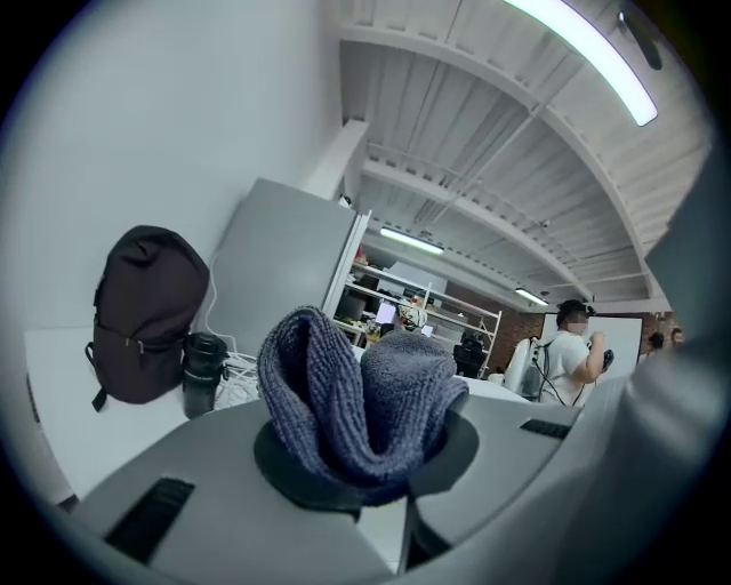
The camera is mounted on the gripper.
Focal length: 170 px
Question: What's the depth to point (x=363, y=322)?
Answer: Approx. 11.0 ft.

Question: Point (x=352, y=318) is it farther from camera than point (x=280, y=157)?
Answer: Yep.

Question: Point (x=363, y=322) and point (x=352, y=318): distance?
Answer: Approx. 1.2 ft.

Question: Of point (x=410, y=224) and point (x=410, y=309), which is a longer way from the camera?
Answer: Point (x=410, y=224).

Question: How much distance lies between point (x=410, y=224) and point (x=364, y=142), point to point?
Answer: Approx. 6.4 ft.

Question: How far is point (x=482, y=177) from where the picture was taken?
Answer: Approx. 5.1 ft.

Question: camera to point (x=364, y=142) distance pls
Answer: Approx. 5.0 ft.

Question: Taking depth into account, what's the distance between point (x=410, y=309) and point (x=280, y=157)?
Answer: Approx. 5.4 ft.

